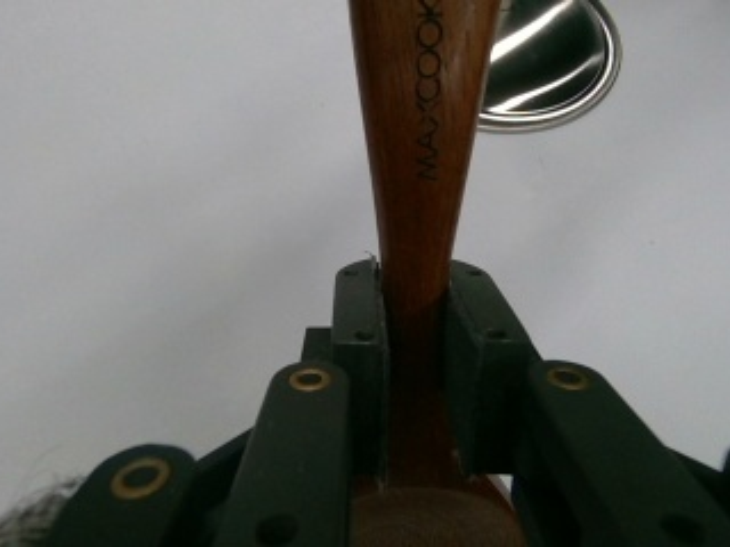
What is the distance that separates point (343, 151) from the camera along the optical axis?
243mm

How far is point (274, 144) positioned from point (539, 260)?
137 mm

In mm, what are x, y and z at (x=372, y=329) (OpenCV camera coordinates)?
(1, 9, 81)

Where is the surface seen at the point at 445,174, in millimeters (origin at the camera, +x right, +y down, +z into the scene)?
(12, -15, 75)

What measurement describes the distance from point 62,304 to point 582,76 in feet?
0.907

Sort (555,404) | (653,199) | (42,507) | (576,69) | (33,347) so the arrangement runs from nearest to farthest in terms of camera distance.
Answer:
(555,404)
(42,507)
(33,347)
(653,199)
(576,69)

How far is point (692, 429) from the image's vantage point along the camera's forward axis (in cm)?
19.4

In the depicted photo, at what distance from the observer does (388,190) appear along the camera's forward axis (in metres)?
0.077

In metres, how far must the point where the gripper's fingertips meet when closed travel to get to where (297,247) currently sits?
0.114

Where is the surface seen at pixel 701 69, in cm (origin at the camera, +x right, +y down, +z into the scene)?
(18.6, -11.3, 27.5)

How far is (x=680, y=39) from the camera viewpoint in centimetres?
28.5

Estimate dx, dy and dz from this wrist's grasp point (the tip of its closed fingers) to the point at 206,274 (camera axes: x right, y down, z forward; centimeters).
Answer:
(-7.6, -0.7, 9.8)

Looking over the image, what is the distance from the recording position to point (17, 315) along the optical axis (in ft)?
0.659

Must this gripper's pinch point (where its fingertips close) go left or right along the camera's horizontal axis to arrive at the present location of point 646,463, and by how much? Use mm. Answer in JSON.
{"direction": "right", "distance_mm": 23}

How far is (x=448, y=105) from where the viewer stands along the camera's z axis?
0.224 feet

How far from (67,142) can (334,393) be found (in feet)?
0.773

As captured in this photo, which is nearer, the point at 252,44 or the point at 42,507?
the point at 42,507

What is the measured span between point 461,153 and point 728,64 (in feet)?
0.966

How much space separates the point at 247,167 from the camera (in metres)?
0.237

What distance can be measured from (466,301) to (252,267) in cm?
14.4

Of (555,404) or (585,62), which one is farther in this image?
(585,62)

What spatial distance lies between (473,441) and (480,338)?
0.69 inches

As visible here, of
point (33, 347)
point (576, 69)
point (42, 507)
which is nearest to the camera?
point (42, 507)

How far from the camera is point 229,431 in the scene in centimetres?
18.6

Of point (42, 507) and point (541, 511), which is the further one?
point (42, 507)

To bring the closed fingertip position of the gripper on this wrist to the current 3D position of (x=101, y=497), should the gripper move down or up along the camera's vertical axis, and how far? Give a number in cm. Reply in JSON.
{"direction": "down", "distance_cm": 1.7}

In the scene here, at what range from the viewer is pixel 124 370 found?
194 mm
